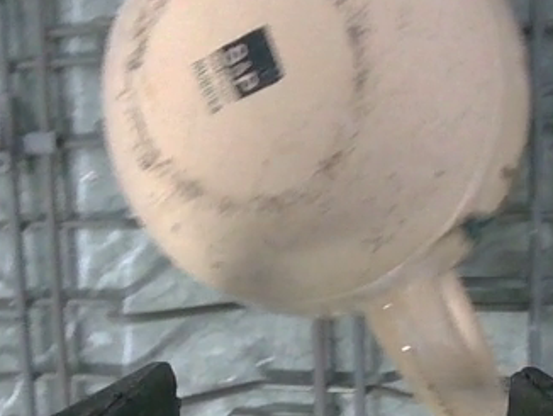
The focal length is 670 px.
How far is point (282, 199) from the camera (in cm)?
13.7
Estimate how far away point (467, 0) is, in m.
0.129
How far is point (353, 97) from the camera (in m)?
0.130
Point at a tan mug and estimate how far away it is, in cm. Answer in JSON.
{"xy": [314, 70], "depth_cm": 13.1}
